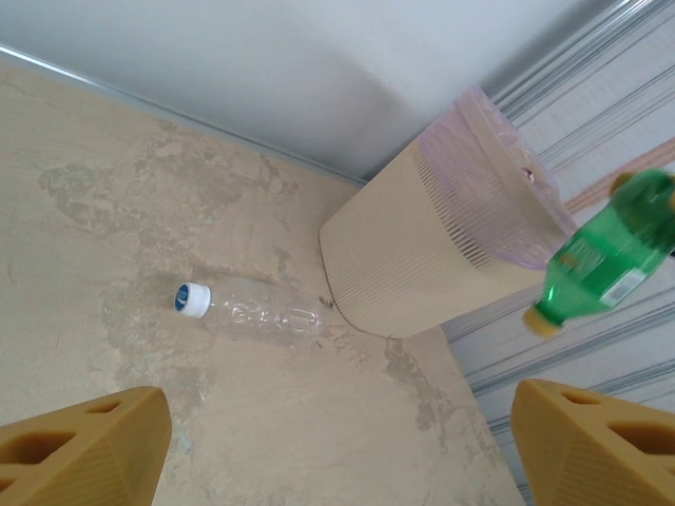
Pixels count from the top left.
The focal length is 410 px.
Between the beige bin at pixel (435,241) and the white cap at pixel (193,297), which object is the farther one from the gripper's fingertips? beige bin
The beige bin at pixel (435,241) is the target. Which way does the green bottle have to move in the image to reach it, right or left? left
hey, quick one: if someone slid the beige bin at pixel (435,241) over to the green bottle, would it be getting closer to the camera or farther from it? closer
